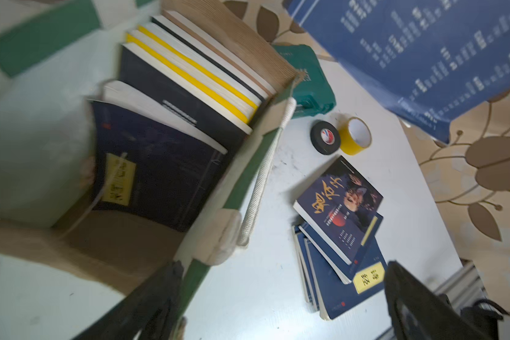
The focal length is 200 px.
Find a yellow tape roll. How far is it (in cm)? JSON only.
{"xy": [356, 134], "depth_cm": 56.0}
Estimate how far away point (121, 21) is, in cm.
19.0
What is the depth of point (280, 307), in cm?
35.9
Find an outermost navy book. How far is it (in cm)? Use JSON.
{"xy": [159, 183], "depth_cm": 26.8}
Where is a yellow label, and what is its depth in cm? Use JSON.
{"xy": [118, 191], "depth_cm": 27.8}
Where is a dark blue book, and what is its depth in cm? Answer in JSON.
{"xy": [337, 205], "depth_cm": 44.0}
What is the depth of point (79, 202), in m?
0.286
